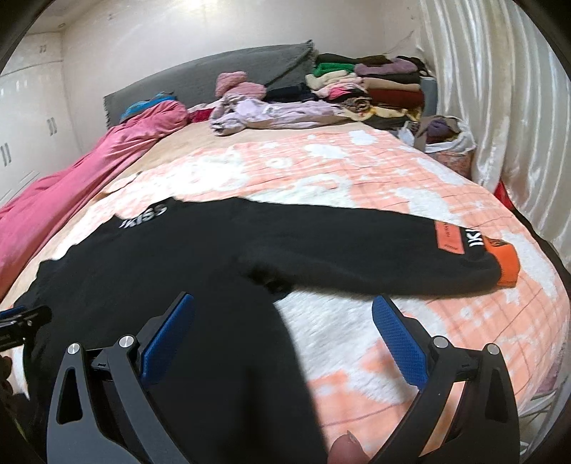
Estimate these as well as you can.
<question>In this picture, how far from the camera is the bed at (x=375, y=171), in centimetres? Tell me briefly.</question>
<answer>About 38.9 centimetres.</answer>
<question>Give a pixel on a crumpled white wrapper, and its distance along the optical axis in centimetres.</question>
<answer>I can't tell, because I don't see any crumpled white wrapper.</answer>
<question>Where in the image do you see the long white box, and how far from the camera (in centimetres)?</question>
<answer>I can't tell, because I don't see any long white box.</answer>
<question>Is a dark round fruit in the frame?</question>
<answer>no</answer>
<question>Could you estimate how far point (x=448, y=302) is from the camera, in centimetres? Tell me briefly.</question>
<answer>Looks like 16.2 centimetres.</answer>
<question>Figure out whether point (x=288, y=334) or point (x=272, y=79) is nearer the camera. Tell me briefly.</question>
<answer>Point (x=288, y=334) sits closer.</answer>
